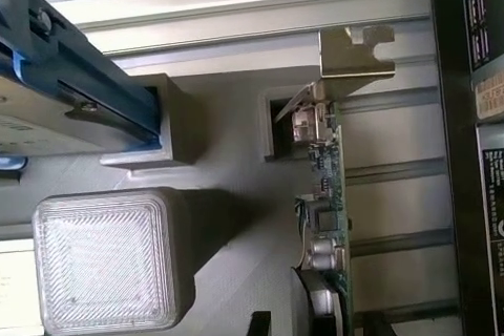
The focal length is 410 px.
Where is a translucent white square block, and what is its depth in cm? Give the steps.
Pixel: (105, 261)
Edges: (109, 191), (122, 332)
Apparent span = sqrt((122 - 109)**2 + (332 - 191)**2) = 142 px
True span ~ 2.8 cm
Depth = focal length * true span / apparent span = 410 * 2.8 / 142 = 8.1 cm
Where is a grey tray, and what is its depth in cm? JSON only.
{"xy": [235, 246], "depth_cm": 21.9}
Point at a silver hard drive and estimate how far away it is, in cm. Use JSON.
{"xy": [4, 114], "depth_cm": 12.4}
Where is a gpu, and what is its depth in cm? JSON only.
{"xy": [327, 257], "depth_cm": 15.1}
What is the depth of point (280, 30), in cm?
22.4
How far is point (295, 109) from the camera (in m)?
0.158
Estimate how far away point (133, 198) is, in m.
0.081
